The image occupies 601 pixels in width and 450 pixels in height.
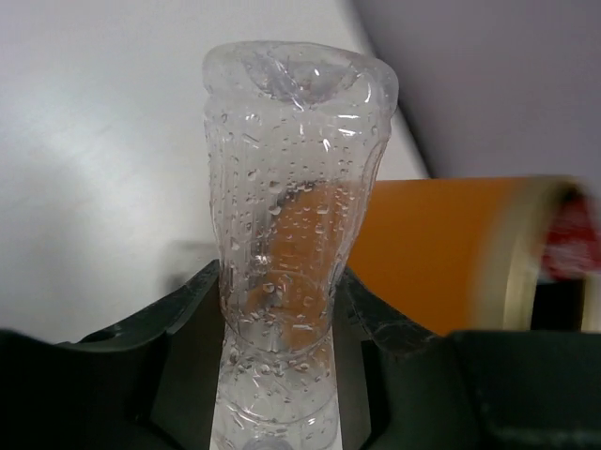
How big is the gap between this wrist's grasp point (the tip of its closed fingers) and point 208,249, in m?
0.250

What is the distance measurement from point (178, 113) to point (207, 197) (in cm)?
8.6

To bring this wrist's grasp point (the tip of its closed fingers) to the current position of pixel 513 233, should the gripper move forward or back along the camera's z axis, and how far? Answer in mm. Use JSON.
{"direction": "forward", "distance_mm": 82}

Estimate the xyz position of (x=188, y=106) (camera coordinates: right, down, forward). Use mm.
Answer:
(-105, -122, 365)

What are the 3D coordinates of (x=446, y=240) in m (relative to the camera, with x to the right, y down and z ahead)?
(0.107, 0.008, 0.256)

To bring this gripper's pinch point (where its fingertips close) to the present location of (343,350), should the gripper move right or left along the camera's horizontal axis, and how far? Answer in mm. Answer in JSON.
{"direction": "right", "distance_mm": 20}

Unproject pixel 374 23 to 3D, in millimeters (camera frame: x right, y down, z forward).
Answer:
(113, -287, 512)

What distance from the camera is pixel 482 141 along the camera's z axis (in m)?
0.558

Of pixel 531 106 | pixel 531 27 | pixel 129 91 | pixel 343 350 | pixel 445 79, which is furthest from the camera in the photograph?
pixel 445 79

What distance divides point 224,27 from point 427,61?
286mm

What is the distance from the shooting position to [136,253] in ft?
1.108

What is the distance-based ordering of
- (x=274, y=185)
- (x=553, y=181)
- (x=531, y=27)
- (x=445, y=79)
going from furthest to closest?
(x=445, y=79) → (x=531, y=27) → (x=553, y=181) → (x=274, y=185)

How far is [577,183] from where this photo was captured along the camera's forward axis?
11.07 inches

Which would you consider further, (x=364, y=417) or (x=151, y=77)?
(x=151, y=77)

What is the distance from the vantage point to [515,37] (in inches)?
16.82

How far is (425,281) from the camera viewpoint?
25.5 cm

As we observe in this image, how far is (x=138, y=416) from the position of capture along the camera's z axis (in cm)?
6.6

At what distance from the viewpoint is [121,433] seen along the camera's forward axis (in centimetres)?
6.4

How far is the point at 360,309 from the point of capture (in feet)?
0.306

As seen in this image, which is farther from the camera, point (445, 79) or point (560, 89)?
point (445, 79)

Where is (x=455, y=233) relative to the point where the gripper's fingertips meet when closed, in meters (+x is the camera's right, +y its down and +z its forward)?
(0.118, -0.013, 0.105)

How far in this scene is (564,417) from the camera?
0.029 meters

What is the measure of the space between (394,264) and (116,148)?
25.6 cm

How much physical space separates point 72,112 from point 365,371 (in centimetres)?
32.5

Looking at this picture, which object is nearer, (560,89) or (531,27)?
(531,27)

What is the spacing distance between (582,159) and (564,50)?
161 mm
